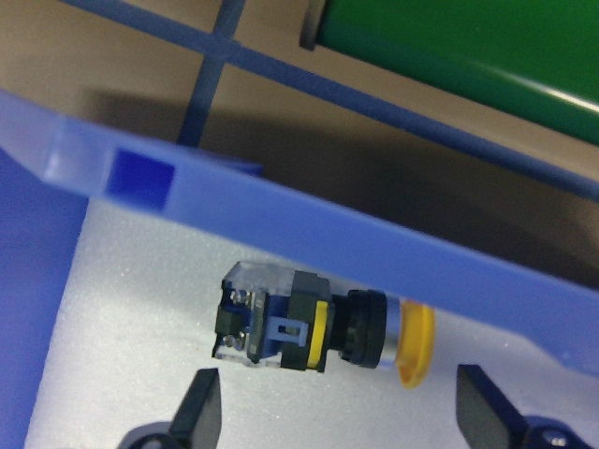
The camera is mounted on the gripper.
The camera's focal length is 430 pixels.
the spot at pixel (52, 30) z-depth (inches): 7.9
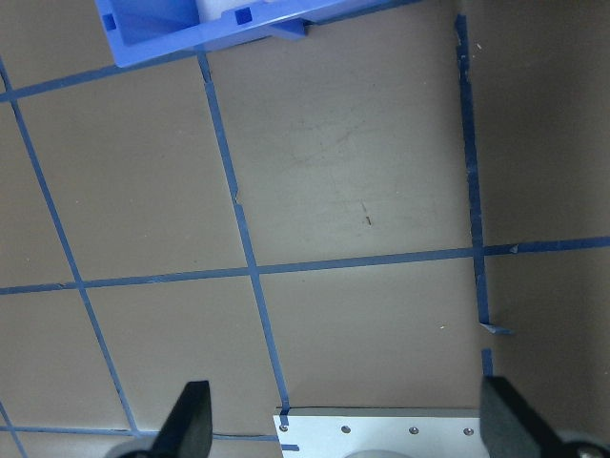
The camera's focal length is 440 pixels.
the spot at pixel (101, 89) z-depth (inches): 18.5
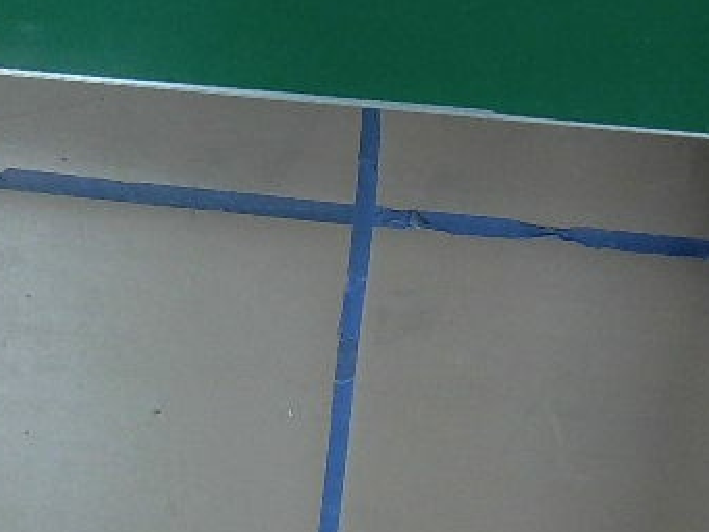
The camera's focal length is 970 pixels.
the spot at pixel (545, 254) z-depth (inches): 19.1
